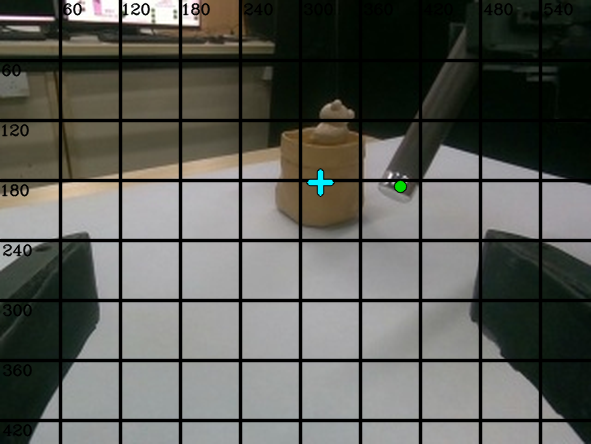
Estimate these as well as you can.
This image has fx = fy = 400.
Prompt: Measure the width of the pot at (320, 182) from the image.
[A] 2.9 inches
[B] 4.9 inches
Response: A

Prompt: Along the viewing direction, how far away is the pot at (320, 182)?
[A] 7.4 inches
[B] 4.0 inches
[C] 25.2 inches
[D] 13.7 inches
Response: D

